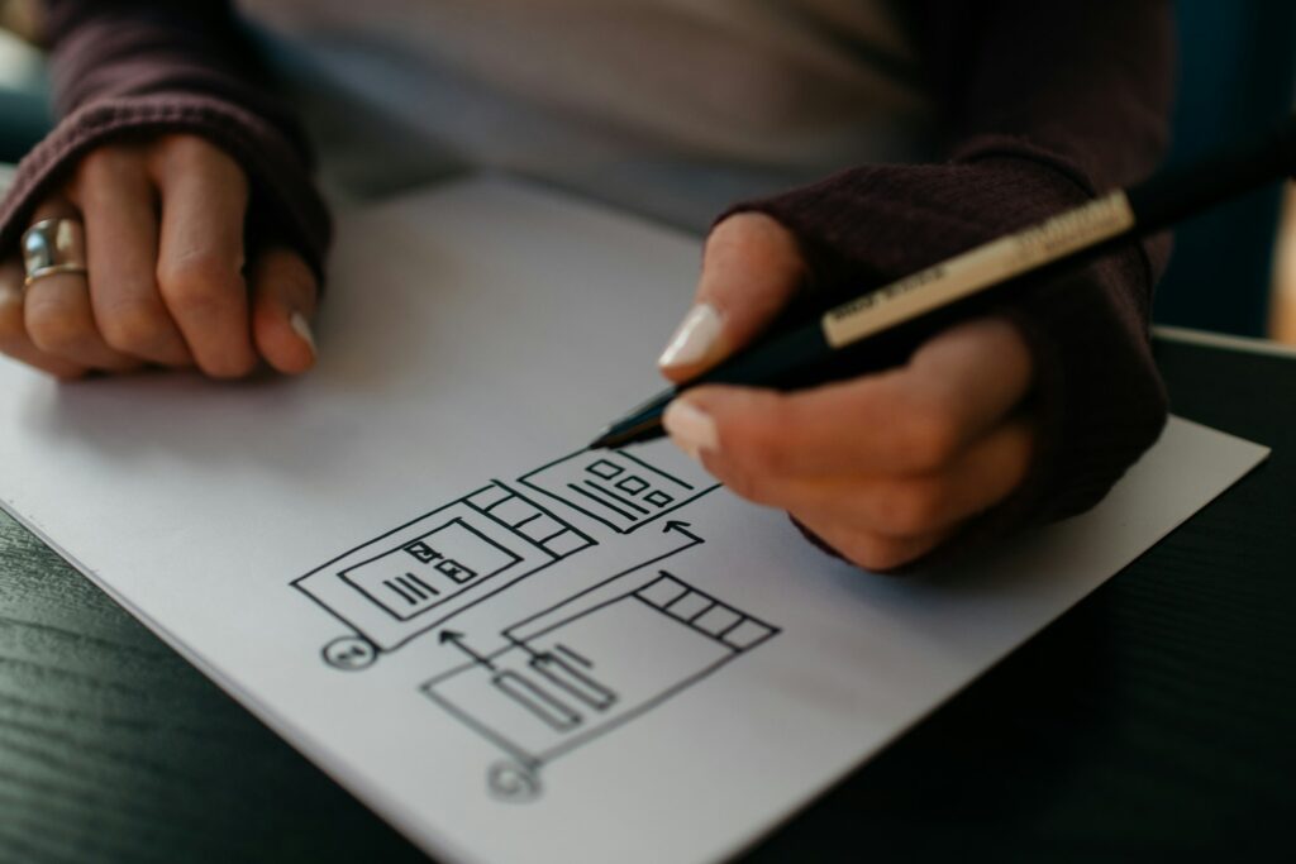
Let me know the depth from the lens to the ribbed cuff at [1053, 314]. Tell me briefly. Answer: Maybe 0.35 metres.
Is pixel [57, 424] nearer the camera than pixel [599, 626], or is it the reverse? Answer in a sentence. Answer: Pixel [599, 626] is nearer the lens.
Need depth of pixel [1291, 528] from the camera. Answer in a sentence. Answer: The camera is 0.40 metres from pixel [1291, 528].
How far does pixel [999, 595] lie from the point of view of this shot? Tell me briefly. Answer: Roughly 0.38 metres.
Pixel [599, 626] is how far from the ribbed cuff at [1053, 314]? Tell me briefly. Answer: About 0.12 metres apart.
